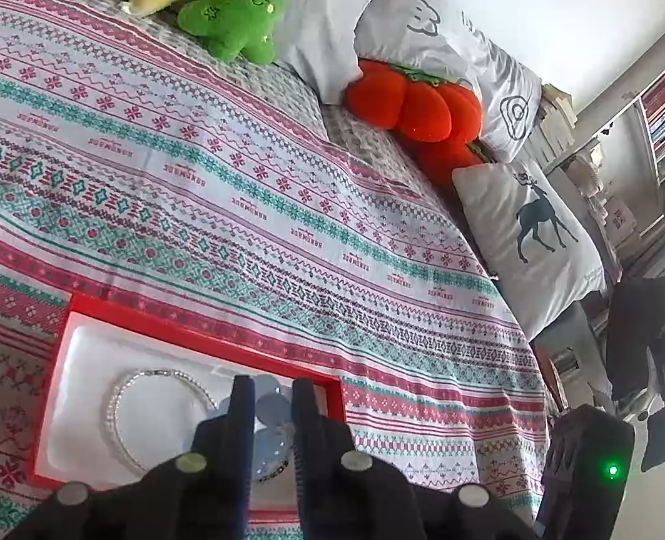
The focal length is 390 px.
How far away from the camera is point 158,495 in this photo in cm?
6.1

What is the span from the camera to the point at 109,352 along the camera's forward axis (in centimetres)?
16.5

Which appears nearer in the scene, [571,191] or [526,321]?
[526,321]

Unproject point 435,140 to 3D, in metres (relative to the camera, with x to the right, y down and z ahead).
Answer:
(0.221, -0.270, 0.759)

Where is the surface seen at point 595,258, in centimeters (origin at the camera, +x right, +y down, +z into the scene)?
(63.2, -3.7, 76.0)

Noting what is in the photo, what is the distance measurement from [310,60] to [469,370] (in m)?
0.59

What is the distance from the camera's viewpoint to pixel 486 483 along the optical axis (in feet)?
1.32

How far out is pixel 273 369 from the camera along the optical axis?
22.7 cm

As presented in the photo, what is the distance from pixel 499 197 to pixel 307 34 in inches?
19.74

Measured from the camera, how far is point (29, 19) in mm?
224

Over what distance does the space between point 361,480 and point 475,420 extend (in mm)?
453

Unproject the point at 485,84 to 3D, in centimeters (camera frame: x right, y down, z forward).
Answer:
(43.1, -50.0, 90.5)

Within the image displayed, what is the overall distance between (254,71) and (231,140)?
272mm

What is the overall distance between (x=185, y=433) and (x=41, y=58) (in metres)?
0.34

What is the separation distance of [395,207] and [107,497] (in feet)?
1.57

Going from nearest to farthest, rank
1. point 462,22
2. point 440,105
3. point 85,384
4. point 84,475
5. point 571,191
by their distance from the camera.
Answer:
point 84,475
point 85,384
point 440,105
point 462,22
point 571,191

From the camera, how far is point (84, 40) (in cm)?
26.7

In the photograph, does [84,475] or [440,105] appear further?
[440,105]

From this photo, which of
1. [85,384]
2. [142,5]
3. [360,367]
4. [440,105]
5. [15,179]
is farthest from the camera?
[440,105]

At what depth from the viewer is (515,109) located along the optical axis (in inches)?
38.36

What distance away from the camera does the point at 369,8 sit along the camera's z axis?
72.9cm

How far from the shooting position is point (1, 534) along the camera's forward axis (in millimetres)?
96

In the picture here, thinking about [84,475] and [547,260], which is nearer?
[84,475]
